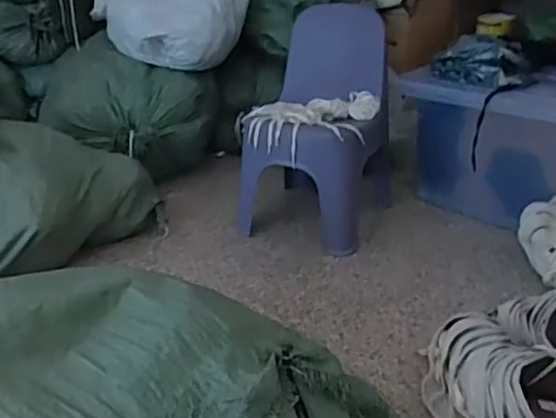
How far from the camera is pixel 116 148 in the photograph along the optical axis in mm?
1923

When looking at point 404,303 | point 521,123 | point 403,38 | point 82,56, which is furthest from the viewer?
point 403,38

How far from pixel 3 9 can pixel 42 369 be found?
7.091ft

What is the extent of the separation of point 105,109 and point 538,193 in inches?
50.50

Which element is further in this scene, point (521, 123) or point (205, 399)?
point (521, 123)

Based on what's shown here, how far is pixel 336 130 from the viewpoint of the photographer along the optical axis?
5.114 ft

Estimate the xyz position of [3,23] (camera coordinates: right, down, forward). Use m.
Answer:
(-1.124, -0.759, 2.602)

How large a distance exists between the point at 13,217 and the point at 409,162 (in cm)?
115.7

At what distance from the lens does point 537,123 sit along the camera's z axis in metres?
1.59

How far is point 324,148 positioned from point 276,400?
2.597 feet

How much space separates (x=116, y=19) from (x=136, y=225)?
80.8 centimetres

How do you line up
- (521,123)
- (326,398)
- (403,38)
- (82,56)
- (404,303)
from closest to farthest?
(326,398) → (404,303) → (521,123) → (82,56) → (403,38)

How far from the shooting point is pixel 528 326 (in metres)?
1.15

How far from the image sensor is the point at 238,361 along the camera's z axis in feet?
3.05

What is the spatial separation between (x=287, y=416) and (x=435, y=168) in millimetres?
1158

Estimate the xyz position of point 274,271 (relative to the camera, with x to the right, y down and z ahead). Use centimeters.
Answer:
(-0.7, 15.5, 156.9)

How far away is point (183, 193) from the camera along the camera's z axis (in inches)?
79.13

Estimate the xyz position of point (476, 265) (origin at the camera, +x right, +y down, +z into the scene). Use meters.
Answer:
(0.511, 0.146, 1.629)

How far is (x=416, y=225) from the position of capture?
1810mm

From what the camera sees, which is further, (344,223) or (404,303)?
(344,223)

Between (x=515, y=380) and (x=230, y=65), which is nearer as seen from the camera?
(x=515, y=380)

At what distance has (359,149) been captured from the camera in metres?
1.60

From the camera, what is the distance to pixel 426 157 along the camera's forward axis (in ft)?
6.24
